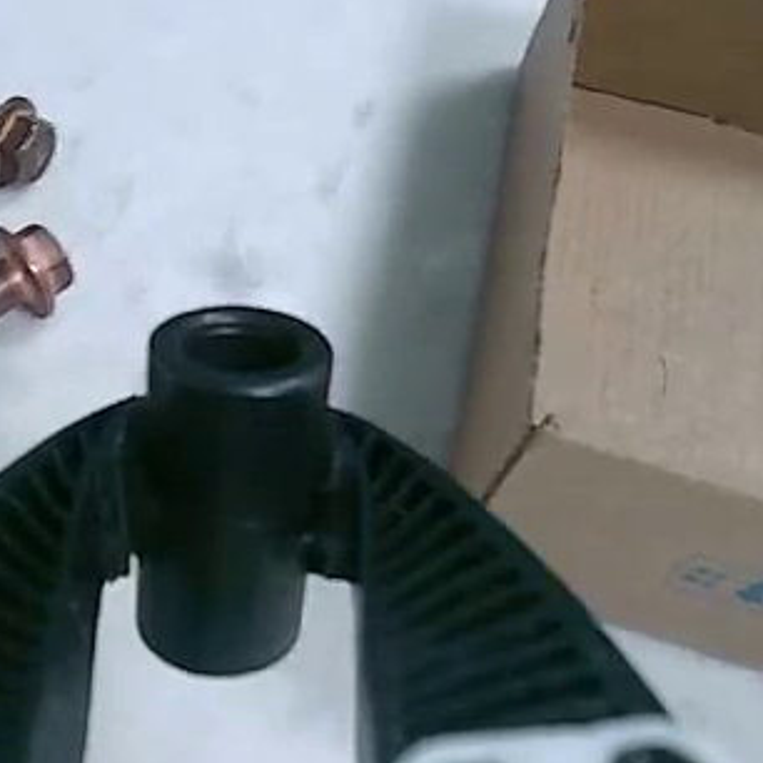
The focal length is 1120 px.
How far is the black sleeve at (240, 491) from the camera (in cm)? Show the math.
Physical size ≈ 4.1 cm
Edge pixels: (240, 307), (240, 674)
Size in the image = 674 − 307 = 367 px
Depth = focal length × physical size ÷ size in the image = 1120 × 4.1 ÷ 367 = 12.5 cm
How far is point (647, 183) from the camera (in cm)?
26.0
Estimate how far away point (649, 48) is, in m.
0.265
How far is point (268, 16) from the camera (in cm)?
28.1
